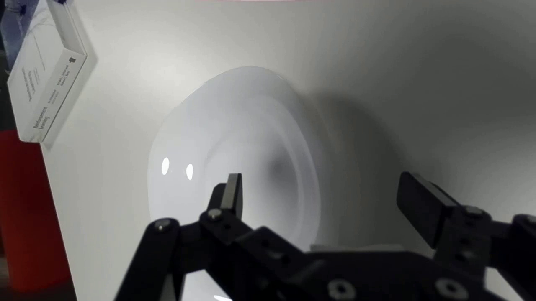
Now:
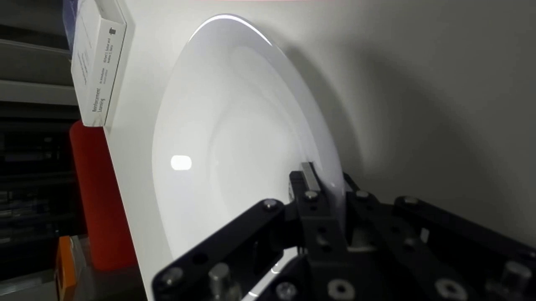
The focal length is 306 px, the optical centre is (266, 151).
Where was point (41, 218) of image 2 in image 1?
out of view
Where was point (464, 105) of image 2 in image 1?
[330, 166]
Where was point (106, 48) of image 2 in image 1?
[63, 73]
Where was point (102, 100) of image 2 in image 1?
[46, 118]
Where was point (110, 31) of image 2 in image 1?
[70, 59]
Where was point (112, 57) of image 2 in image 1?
[66, 81]
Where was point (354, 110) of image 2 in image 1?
[274, 161]
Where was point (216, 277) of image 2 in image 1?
on the gripper
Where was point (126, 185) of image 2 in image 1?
[65, 201]
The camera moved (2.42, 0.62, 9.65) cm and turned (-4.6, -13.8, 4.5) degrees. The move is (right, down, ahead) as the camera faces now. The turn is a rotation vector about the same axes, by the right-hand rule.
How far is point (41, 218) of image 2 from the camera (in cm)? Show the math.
Same point in image 1: out of view, so can't triangulate
Estimated depth ≈ 375.0 cm
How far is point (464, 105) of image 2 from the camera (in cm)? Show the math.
Same point in image 1: (330, 166)
Lens distortion: small
Without the rotation = (330, 166) rotated by (4.6, 13.8, -4.5) degrees = (413, 133)
Parallax in x = 413 − 464 = -51 px
Pixels from centre = 413 − 266 = 147 px
Depth = (focal length × move right − pixels from centre × move ahead) ÷ parallax = (306 × 2.42 − 147 × 9.65) ÷ (-51) = (740.52 − 1418.55) ÷ (-51) = -678.03 ÷ (-51) = 13.3 cm
